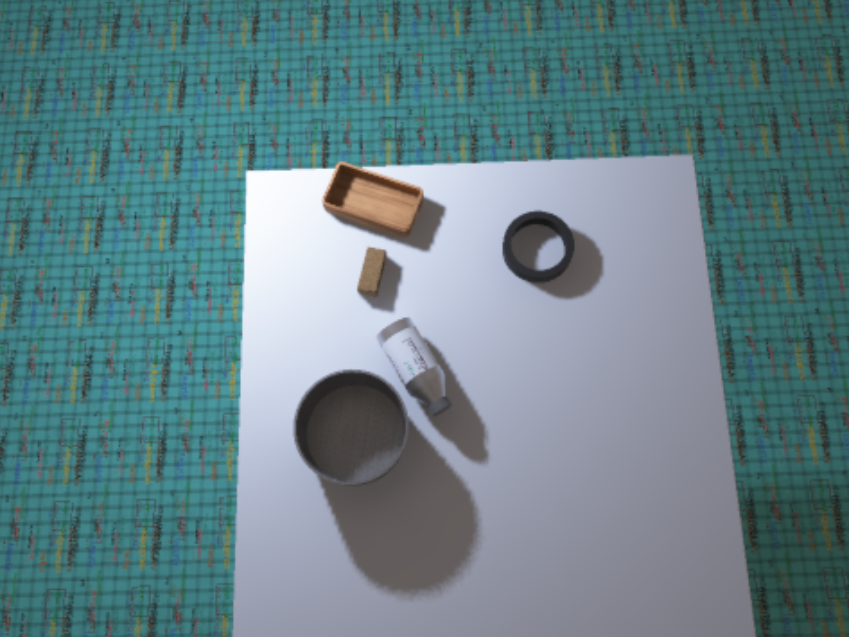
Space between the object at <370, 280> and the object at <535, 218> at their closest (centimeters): 16.1 cm
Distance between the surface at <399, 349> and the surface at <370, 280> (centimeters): 11.4 cm
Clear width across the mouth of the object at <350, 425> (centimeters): 13.8 cm
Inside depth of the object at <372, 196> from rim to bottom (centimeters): 2.2 cm
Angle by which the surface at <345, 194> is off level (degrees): 1°
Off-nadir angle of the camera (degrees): 16°
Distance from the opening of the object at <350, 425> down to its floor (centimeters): 6.0 cm
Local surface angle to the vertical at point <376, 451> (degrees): 90°
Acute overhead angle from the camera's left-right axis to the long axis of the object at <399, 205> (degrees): 20°
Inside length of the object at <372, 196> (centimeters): 12.2 cm
